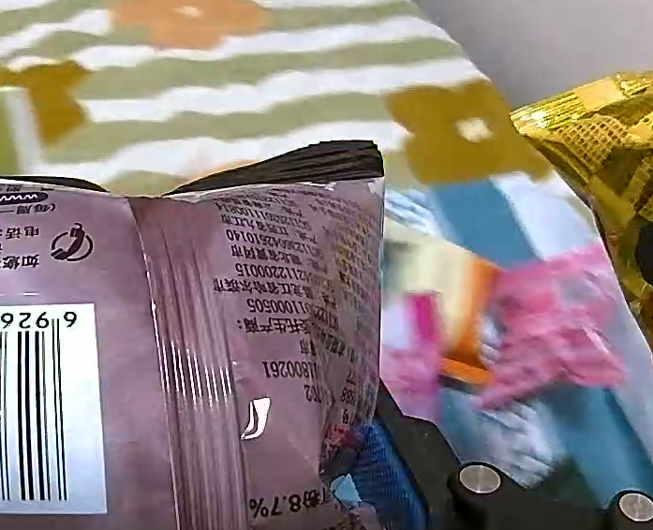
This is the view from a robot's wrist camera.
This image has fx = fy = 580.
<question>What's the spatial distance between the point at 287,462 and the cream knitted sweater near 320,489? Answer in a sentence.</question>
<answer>I don't see any cream knitted sweater in this image.</answer>
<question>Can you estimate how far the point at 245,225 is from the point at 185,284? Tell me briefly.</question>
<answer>Just about 0.6 in.</answer>
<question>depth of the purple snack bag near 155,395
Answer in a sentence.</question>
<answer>The depth is 2.6 in.</answer>
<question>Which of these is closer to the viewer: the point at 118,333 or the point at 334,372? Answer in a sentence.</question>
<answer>The point at 118,333 is closest.</answer>
